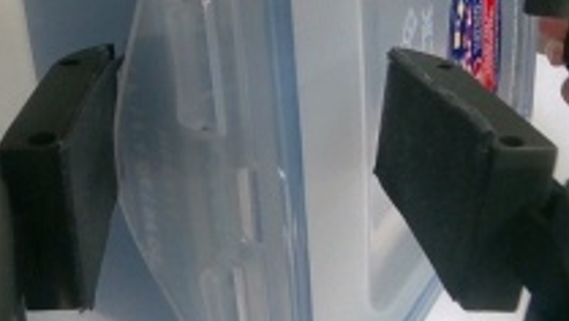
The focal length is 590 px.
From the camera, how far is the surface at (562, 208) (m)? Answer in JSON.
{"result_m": 0.077}
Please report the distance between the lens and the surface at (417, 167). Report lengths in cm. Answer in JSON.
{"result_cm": 10.0}
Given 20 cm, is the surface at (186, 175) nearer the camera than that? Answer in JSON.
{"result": true}
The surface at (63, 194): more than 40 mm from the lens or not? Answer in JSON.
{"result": true}
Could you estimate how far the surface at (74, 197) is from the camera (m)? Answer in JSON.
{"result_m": 0.078}
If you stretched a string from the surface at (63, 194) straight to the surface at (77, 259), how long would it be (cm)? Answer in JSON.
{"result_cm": 1.0}
